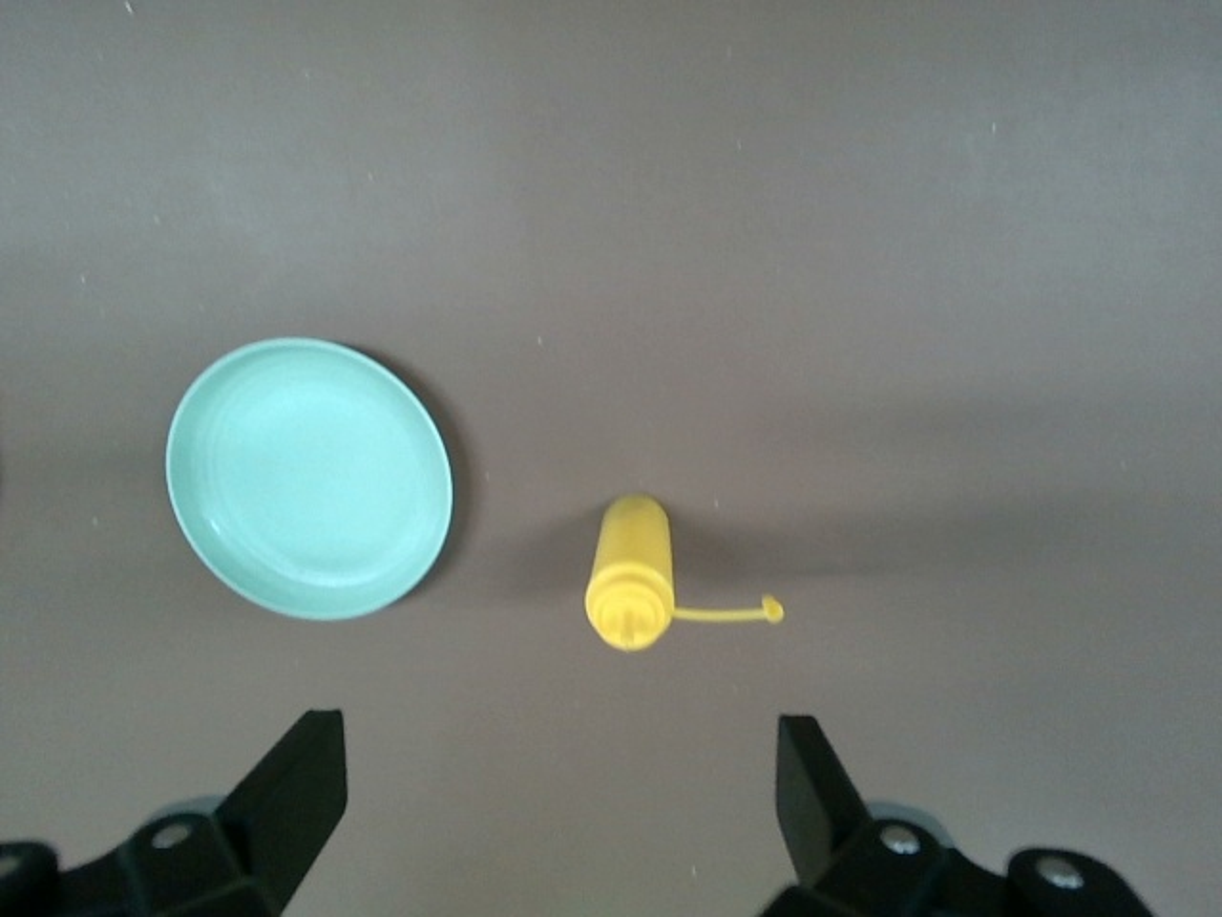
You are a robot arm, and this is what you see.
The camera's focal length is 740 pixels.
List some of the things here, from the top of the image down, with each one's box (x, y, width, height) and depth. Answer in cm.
turquoise plate: [166, 338, 287, 283], 52.2 cm
yellow squeeze bottle: [586, 495, 197, 156], 38.1 cm

